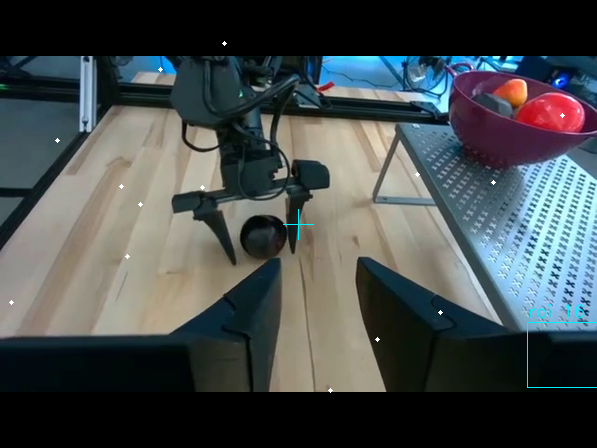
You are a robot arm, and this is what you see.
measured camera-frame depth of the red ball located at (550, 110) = 0.289 meters.
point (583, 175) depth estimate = 0.373 meters.
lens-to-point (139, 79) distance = 0.725 meters.
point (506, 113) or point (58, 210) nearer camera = Point (506, 113).
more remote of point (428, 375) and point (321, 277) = Point (321, 277).
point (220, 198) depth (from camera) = 0.358 meters.
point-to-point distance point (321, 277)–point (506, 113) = 0.276 meters.
